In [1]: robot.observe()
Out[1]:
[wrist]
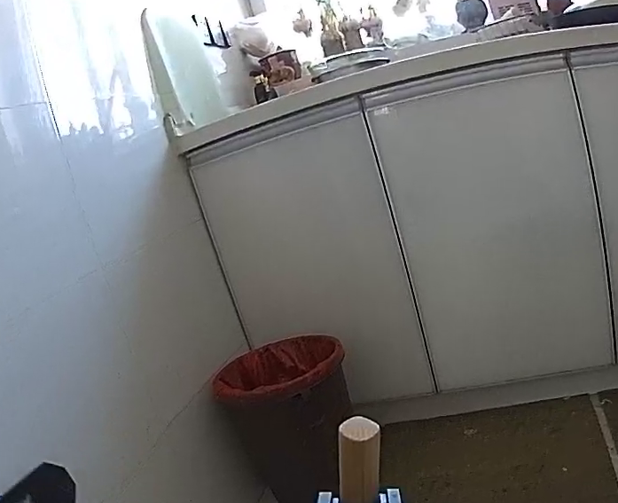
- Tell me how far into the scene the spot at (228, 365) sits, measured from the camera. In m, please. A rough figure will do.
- About 1.10 m.
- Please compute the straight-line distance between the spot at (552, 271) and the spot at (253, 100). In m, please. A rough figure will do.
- They're about 0.96 m apart.
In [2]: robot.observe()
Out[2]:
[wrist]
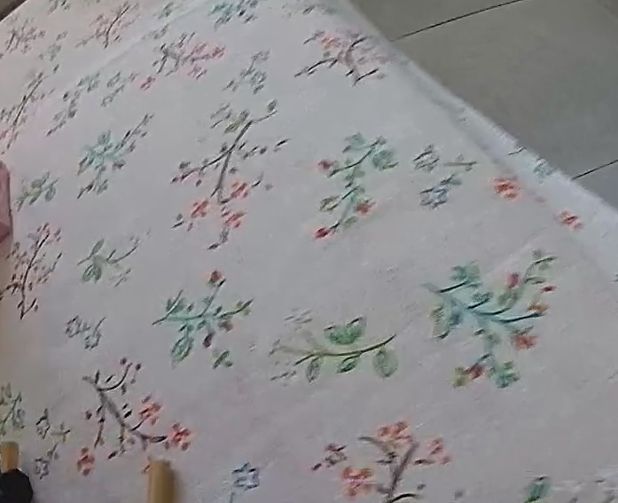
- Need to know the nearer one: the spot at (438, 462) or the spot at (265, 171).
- The spot at (438, 462) is in front.
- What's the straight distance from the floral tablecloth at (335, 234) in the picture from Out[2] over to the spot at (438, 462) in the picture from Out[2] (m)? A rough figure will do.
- It comes to 0.10 m.
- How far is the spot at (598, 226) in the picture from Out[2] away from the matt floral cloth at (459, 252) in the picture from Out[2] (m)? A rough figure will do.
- Somewhere around 0.08 m.
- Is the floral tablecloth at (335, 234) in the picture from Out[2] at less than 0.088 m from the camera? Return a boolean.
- False
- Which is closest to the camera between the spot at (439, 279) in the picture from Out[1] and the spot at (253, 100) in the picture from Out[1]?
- The spot at (439, 279) in the picture from Out[1] is nearer the lens.
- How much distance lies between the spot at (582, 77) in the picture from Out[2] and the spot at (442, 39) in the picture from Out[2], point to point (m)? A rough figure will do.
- The distance is about 0.18 m.
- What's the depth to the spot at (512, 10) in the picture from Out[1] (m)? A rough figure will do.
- Estimated at 1.31 m.
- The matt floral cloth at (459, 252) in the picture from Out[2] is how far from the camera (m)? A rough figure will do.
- Depth: 0.20 m.
